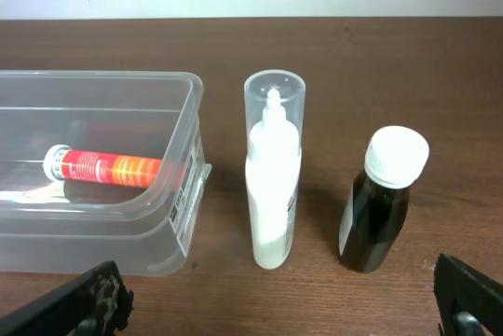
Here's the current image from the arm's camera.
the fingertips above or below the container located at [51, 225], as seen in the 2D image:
Below.
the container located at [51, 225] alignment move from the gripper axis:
Left by 120 mm, down by 28 mm.
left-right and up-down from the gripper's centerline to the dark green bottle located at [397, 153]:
Right by 67 mm, up by 13 mm.
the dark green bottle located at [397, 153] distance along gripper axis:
72 mm.
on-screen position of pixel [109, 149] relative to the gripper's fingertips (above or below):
Above.
